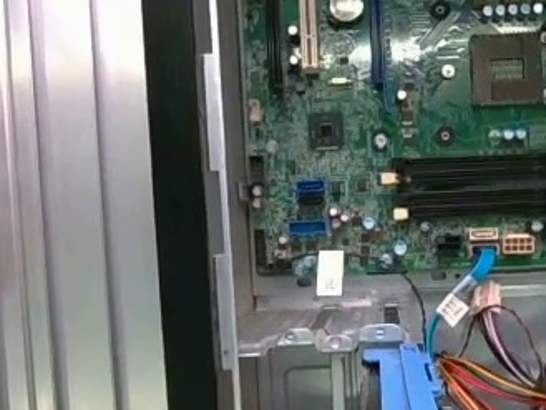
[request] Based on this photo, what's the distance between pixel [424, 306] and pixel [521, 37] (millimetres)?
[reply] roughly 172 millimetres
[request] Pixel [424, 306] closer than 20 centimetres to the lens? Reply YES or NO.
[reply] NO
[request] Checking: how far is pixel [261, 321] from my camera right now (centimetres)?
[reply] roughly 34.8 centimetres
